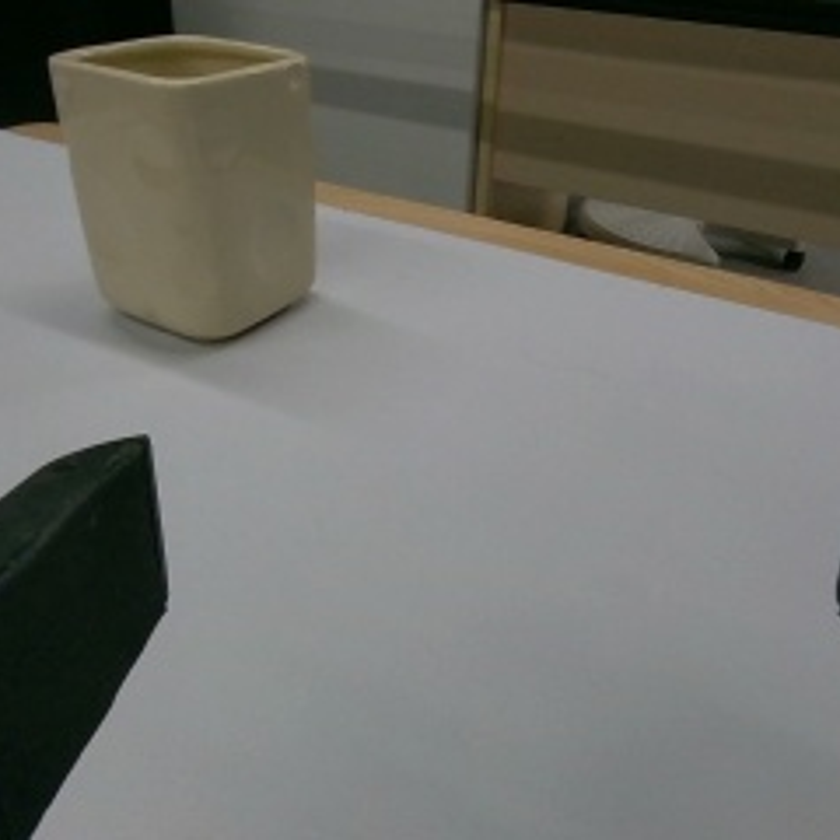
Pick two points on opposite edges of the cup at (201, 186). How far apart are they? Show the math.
Actual size ~ 9.5 cm
Edge pixels: (80, 202), (313, 173)
Size in the image = sqrt((313 - 80)**2 + (202 - 173)**2) = 235 px
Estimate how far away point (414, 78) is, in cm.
148.9
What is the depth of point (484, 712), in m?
0.183
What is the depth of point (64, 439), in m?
0.265
